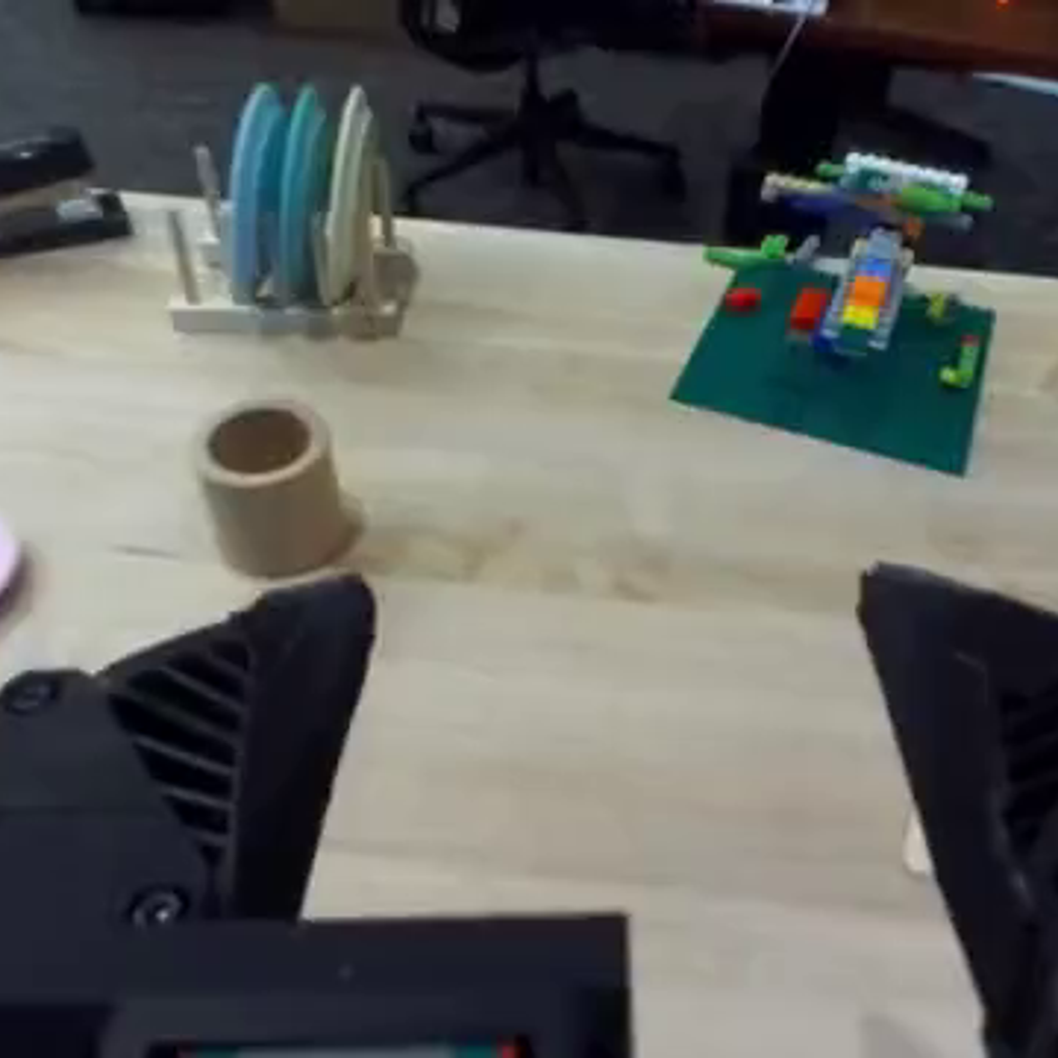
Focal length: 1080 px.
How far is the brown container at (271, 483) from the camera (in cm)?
44.7
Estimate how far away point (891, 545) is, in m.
0.519
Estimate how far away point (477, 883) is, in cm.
39.0
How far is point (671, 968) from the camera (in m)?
0.372
